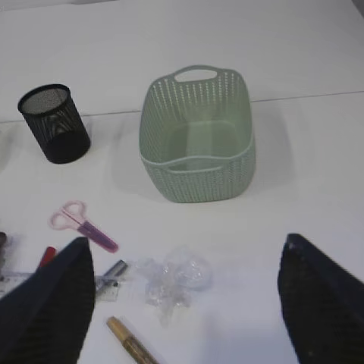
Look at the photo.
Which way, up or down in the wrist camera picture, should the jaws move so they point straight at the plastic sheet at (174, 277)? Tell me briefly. Down, in the image.
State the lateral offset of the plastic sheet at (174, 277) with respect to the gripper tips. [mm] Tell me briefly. Just about 8 millimeters left.
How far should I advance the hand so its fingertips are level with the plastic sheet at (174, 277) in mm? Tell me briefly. Still 256 millimeters.
